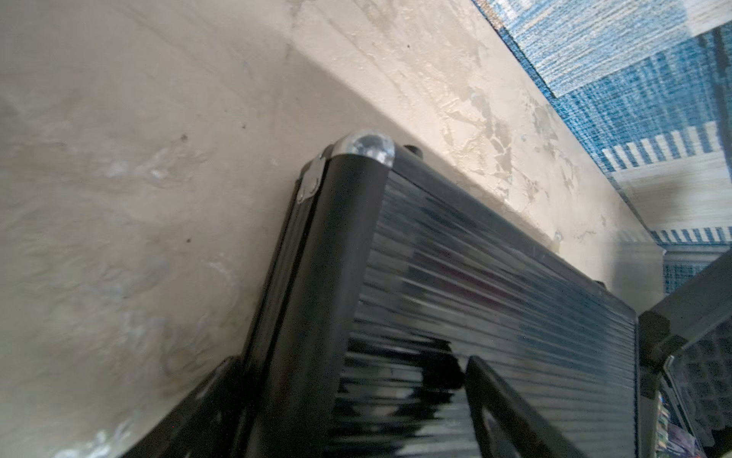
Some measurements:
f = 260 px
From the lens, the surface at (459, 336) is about 10.6 cm away.
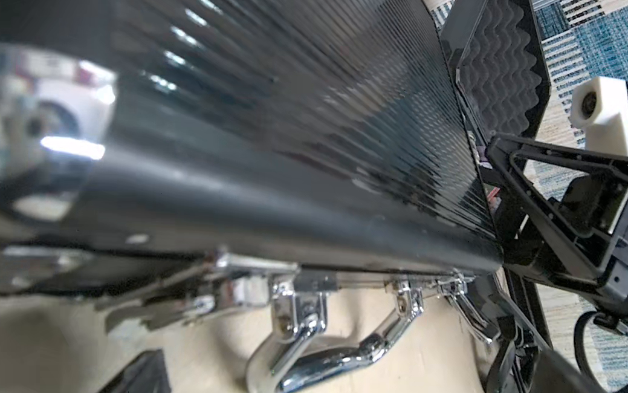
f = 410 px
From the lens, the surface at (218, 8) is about 8.4 cm away.
